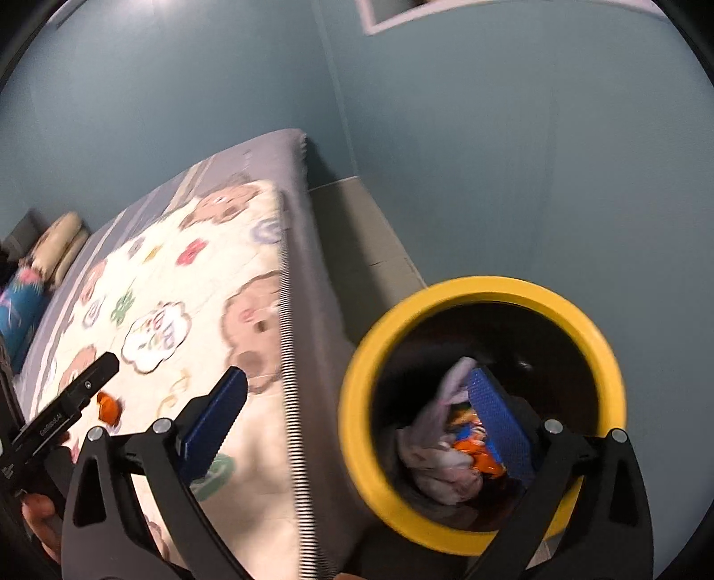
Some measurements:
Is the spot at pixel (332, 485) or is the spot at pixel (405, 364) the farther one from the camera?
The spot at pixel (405, 364)
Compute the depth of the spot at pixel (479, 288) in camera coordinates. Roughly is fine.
270 mm
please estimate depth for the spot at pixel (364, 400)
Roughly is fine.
216 mm
